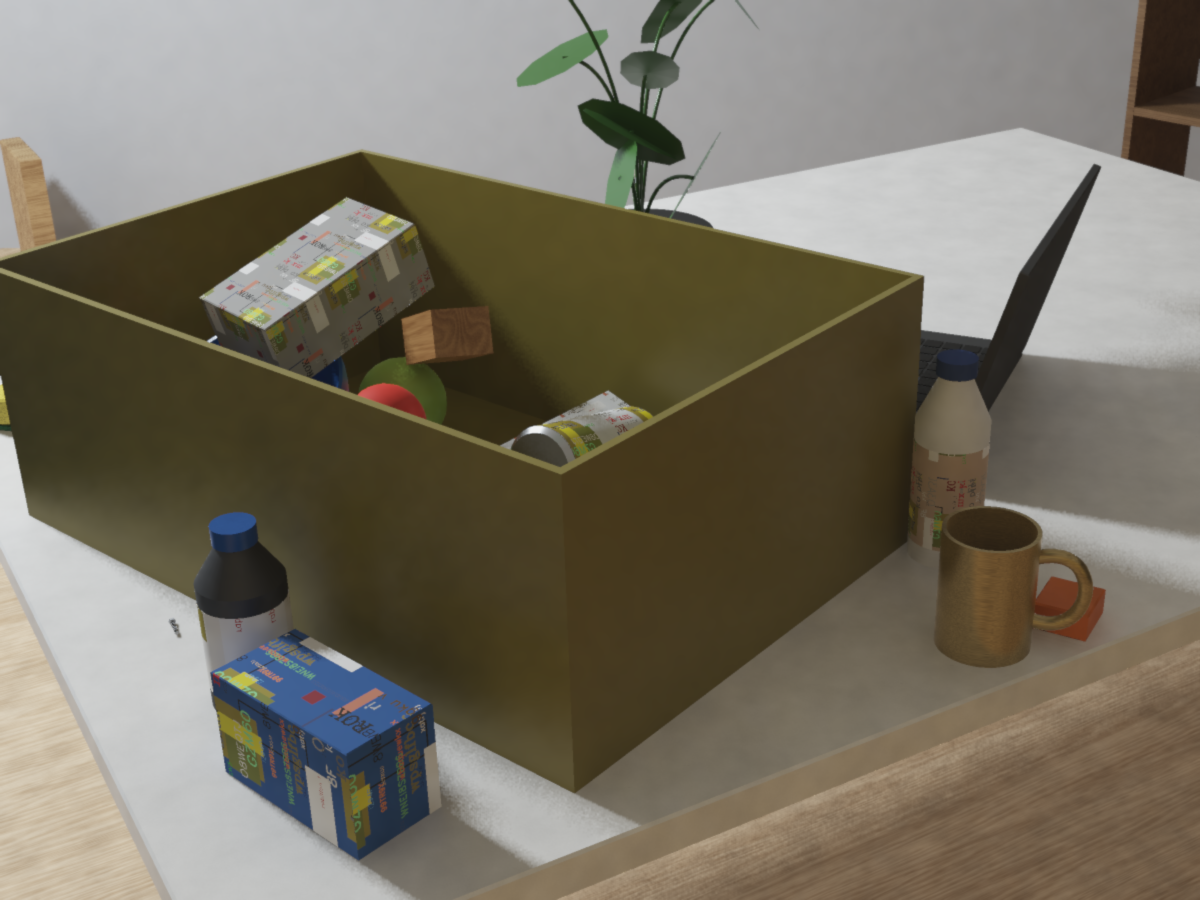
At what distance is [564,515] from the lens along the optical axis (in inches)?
35.99

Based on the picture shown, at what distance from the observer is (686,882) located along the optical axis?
192.8 centimetres

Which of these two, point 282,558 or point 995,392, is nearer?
point 282,558

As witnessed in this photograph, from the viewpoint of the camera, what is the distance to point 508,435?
1458 millimetres

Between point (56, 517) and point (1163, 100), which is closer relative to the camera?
point (56, 517)

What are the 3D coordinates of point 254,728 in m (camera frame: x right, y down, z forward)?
(-0.208, 0.168, 0.978)

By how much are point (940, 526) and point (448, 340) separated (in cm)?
43.3

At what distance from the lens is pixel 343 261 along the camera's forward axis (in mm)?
1229

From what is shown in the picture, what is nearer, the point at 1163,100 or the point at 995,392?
the point at 995,392

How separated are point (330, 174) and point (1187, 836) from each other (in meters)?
1.301

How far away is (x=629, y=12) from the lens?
12.580 feet

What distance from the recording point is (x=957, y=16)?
12.495 feet

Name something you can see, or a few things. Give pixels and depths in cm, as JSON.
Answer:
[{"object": "box", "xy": [321, 289], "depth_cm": 120.6}]

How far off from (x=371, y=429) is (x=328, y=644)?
7.67 inches

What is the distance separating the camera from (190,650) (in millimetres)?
1156

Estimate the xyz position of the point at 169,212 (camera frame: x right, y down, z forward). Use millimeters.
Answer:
(-364, -201, 1371)

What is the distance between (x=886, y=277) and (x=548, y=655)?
1.351 feet

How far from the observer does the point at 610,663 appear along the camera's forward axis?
38.99 inches
